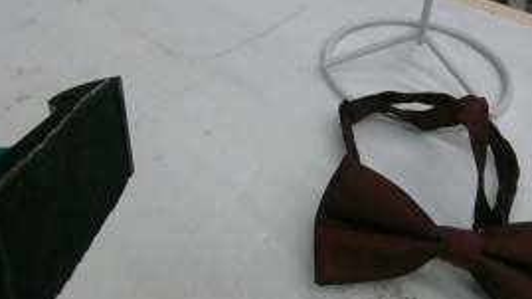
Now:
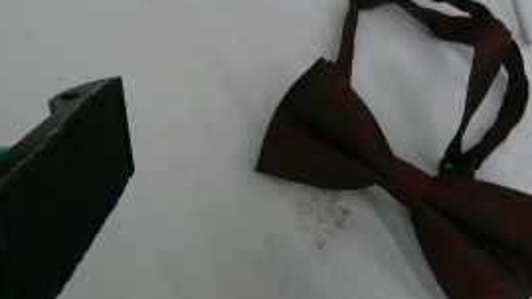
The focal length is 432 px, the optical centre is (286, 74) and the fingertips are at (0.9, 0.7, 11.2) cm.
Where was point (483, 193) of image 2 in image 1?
[526, 230]
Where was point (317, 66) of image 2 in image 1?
[343, 164]
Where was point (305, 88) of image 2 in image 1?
[339, 186]
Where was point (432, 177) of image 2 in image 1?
[478, 232]
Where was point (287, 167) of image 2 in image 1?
[346, 266]
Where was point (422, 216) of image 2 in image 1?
[488, 269]
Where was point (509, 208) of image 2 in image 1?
out of view
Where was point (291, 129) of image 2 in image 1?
[338, 230]
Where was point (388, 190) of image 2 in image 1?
[446, 259]
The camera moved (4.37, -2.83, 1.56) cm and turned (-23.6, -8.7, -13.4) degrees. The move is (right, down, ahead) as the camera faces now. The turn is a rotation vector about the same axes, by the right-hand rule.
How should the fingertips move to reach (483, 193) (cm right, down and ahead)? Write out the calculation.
Match in image 1: (526, 230)
Lens distortion: small
Corrected for the turn = (526, 230) rotated by (23.6, 8.7, 13.4) degrees = (570, 111)
Disparity in x = 570 - 483 = 87 px
Pixels from centre = 570 - 286 = 284 px
Depth = (focal length * move right - pixels from centre * move ahead) / disparity = (432 * 4.37 - 284 * 1.56) / 87 = (1887.84 - 443.04) / 87 = 1444.8 / 87 = 16.6 cm
Right of the camera = (x - centre x) * depth / focal length = (483 - 286) * 16.6 / 432 = 7.6 cm
Down from the camera = (y - centre y) * depth / focal length = (193 - 74) * 16.6 / 432 = 4.6 cm
From the fingertips = (right, down, depth) - fingertips = (7.6, 4.6, 16.6) - (0.9, 0.7, 11.2) = (6.7, 3.9, 5.4) cm
Between the fingers? no
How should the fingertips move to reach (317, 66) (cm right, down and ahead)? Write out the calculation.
Match in image 1: (343, 164)
Lens distortion: small
Corrected for the turn = (343, 164) rotated by (23.6, 8.7, 13.4) degrees = (409, 4)
Disparity in x = 409 - 317 = 92 px
Pixels from centre = 409 - 286 = 123 px
Depth = (focal length * move right - pixels from centre * move ahead) / disparity = (432 * 4.37 - 123 * 1.56) / 92 = (1887.84 - 191.88) / 92 = 1695.96 / 92 = 18.4 cm
Right of the camera = (x - centre x) * depth / focal length = (317 - 286) * 18.4 / 432 = 1.3 cm
Down from the camera = (y - centre y) * depth / focal length = (66 - 74) * 18.4 / 432 = -0.3 cm
From the fingertips = (right, down, depth) - fingertips = (1.3, -0.3, 18.4) - (0.9, 0.7, 11.2) = (0.4, -1.0, 7.2) cm
Between the fingers? no
